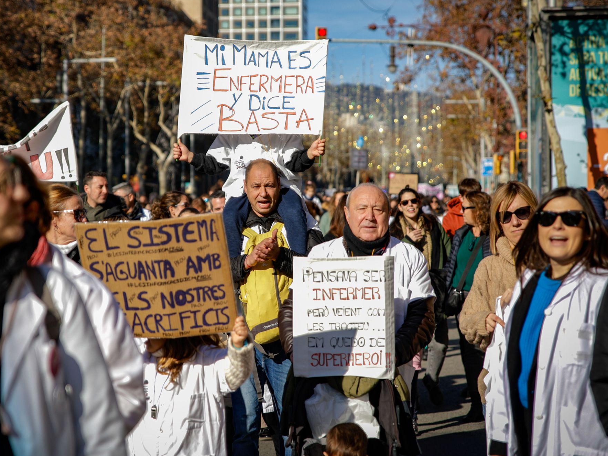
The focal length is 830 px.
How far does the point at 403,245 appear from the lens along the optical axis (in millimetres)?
4607

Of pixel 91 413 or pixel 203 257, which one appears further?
pixel 203 257

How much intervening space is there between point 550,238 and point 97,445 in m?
2.09

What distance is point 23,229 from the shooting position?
90.8 inches

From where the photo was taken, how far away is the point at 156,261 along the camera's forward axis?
385 cm

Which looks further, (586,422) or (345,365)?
(345,365)

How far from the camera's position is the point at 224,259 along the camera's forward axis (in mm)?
3886

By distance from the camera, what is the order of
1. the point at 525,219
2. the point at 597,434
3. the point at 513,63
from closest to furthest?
the point at 597,434 < the point at 525,219 < the point at 513,63

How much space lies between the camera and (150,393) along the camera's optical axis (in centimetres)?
397

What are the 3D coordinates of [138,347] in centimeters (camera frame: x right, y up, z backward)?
(-84, -61, -419)

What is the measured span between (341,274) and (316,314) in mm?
241

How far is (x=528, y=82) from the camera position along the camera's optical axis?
18616mm

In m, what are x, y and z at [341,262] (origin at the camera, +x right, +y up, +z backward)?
(0.19, -0.17, -4.20)

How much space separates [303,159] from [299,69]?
2.94 ft

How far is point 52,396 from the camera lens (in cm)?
220

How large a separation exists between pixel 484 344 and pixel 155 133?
53.9 m

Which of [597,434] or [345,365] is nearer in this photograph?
[597,434]

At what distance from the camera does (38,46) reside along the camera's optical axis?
3552 centimetres

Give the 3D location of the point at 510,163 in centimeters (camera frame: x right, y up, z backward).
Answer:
(679, 214, -2769)

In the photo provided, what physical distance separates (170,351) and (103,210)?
174 inches

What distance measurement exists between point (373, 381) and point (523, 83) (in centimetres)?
3193

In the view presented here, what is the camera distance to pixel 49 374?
2.20m

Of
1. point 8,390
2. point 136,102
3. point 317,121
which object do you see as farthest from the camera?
point 136,102
